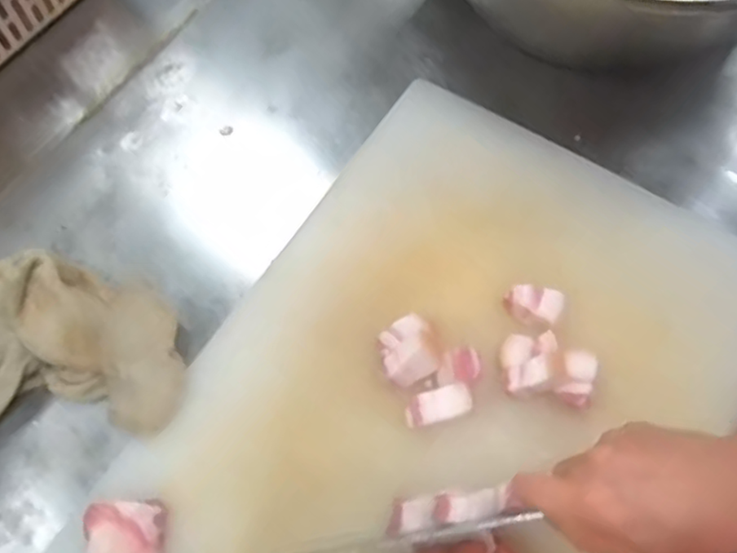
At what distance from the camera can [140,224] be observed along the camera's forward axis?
55.3 cm

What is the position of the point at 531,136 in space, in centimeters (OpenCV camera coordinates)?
(13.8, -11.8, 54.3)

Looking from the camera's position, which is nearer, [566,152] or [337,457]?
[337,457]

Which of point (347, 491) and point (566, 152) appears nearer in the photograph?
point (347, 491)

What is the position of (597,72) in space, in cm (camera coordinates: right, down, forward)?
(20.4, -18.2, 57.2)

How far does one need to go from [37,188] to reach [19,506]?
11.00 inches

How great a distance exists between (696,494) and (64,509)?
0.414m

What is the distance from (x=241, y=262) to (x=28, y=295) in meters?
0.163

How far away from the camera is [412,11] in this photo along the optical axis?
632 mm

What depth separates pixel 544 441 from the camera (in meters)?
0.439

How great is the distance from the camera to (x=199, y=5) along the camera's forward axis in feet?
2.142

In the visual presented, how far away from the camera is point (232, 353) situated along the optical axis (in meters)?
0.474

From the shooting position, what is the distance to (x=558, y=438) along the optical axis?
1.437ft

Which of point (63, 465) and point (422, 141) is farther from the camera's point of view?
point (422, 141)

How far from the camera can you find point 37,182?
590 mm

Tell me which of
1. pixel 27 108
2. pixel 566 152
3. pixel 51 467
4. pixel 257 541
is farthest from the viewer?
pixel 27 108

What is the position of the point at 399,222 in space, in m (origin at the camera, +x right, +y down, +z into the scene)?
(0.025, -0.044, 0.521)

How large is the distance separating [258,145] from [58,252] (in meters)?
0.195

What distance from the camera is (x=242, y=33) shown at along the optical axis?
619 mm

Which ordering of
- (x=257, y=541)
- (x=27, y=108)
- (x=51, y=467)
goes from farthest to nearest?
(x=27, y=108) > (x=51, y=467) > (x=257, y=541)

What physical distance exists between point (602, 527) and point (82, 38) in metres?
0.676

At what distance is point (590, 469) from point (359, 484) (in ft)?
0.550

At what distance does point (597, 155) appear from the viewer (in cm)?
56.7
